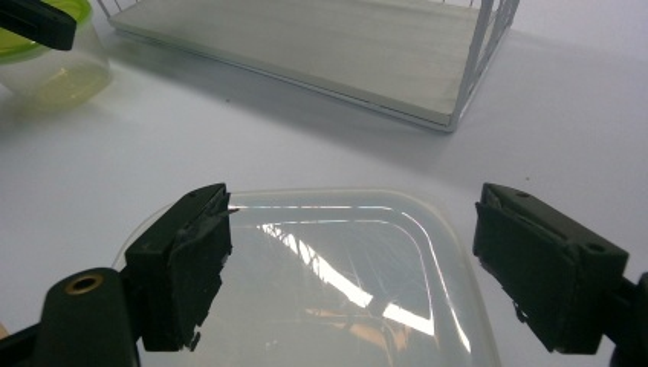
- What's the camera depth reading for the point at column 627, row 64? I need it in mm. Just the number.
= 255
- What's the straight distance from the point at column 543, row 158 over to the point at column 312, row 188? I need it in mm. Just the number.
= 148
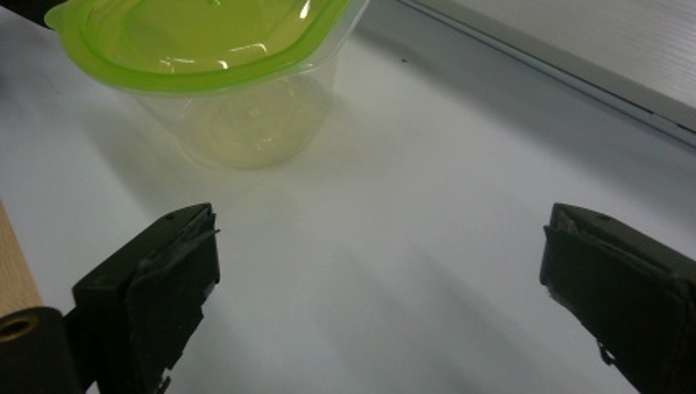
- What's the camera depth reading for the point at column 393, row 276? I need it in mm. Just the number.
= 135
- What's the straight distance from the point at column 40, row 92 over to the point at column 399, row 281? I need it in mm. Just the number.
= 226
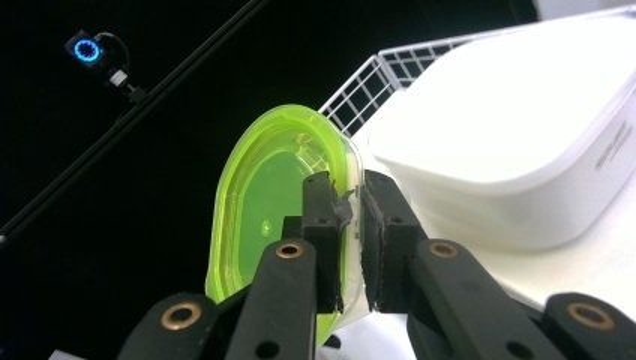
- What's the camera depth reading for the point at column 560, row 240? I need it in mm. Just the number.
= 161
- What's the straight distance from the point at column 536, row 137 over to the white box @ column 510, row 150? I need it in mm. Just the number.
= 11
